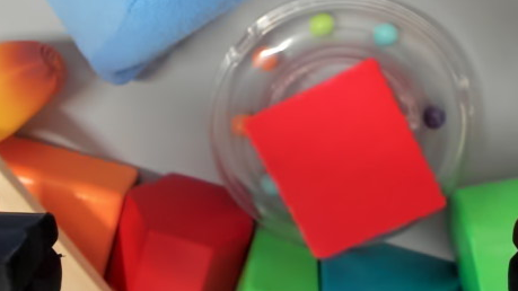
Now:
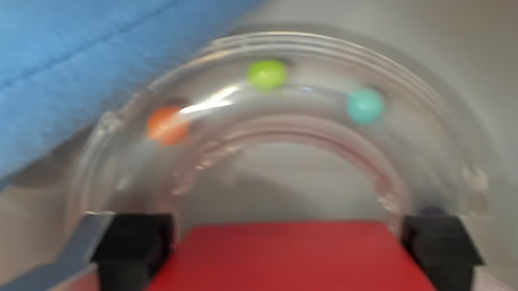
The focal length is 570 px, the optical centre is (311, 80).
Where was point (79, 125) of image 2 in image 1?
[204, 19]
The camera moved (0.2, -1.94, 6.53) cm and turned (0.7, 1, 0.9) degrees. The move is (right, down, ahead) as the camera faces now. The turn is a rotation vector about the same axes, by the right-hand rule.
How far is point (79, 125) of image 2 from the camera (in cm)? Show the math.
Match in image 1: (204, 19)
Lens distortion: small
Without the rotation = (204, 19) rotated by (-0.7, -1, -0.9) degrees = (193, 28)
Disparity in x = 193 − 79 = 114 px
Pixels from centre = 193 − 311 = -118 px
Depth = (focal length × move right − pixels from centre × move ahead) / disparity = (570 × 0.2 − (-118) × 6.53) / 114 = (114 − (-770.54)) / 114 = 884.54 / 114 = 7.8 cm
